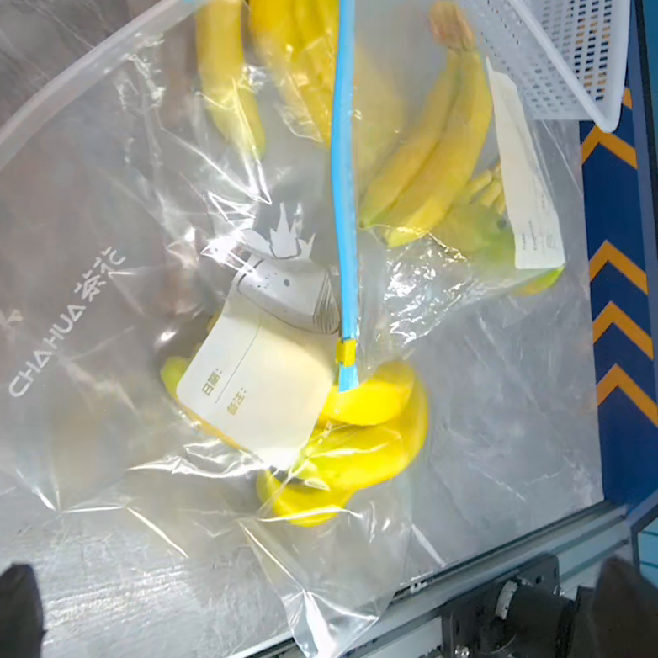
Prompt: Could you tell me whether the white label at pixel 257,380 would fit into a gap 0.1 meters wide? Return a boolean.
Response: True

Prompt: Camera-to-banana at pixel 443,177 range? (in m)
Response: Roughly 0.390 meters

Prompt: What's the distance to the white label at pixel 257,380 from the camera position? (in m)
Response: Roughly 0.287 meters

